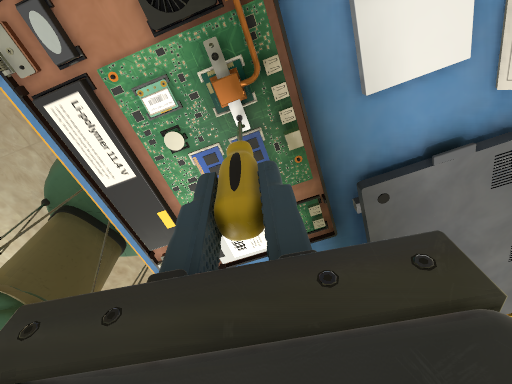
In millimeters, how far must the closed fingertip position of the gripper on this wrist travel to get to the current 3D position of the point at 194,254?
67

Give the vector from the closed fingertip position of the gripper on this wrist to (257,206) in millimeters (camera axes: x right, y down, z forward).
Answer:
(10, 12, -36)

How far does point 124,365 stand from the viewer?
0.174ft

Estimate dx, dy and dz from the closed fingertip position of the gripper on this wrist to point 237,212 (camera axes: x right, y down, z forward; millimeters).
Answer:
(1, 15, -38)

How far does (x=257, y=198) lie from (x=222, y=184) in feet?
0.073

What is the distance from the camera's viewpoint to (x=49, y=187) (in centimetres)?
95.4

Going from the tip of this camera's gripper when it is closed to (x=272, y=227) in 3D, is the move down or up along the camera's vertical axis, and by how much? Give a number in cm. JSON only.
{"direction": "down", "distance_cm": 1.9}

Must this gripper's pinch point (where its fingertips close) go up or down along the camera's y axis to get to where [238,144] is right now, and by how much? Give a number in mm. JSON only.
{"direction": "up", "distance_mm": 26}

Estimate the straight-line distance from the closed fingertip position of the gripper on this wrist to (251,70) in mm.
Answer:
139

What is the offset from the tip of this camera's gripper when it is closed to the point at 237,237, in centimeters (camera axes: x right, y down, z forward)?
(0.1, 2.7, -3.3)

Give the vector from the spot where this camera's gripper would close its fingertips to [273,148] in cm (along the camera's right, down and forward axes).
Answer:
(2.8, -4.1, 13.0)

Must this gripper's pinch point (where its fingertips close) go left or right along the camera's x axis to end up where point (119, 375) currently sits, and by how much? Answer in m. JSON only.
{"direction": "left", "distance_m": 0.017}

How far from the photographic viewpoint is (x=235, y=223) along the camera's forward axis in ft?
0.378

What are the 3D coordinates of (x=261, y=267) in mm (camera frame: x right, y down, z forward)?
(1, 19, 65)

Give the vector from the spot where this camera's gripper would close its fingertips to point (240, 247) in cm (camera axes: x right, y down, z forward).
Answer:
(-1.1, 7.9, 19.4)

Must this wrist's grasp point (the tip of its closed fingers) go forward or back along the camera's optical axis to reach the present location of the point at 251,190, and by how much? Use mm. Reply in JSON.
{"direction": "back", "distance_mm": 31}

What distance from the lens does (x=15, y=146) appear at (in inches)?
42.89

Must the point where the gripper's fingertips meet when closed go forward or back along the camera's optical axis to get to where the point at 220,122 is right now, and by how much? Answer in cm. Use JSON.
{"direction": "forward", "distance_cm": 11.3}

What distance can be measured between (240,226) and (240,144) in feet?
0.248

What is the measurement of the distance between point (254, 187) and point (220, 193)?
0.016 metres
